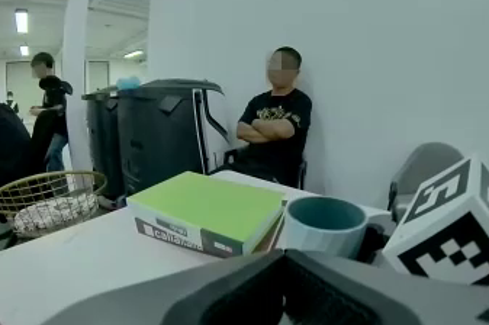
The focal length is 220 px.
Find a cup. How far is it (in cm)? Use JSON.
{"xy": [322, 222], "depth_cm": 23.7}
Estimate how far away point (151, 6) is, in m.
2.19
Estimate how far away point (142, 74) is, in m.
6.36
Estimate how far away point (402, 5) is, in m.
0.98
